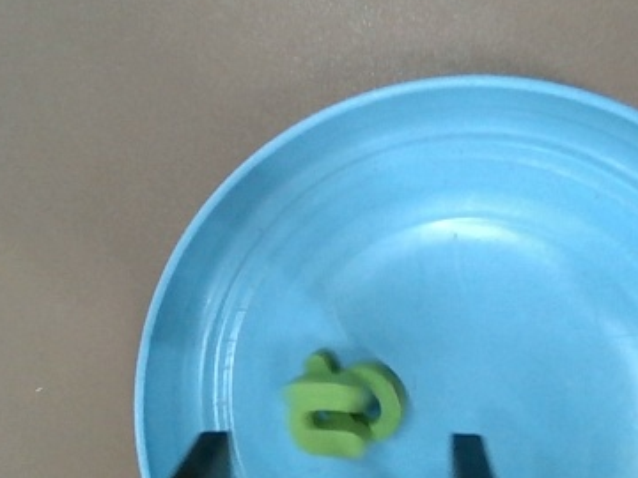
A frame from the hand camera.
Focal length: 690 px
Tell me the distance between the camera and the spot at (80, 424). [millimetres]
249 mm.
How far does the spot at (390, 294) lie from the point of view of this shot? [millimetres]
211 mm.
What's the range from the camera to the spot at (599, 346)? [millimetres]
195 mm.
Say the depth of the spot at (615, 470). [millimetres]
196 mm.
How long would a straight line from the spot at (615, 470) to the spot at (488, 206) be? [millimetres]
87 mm.
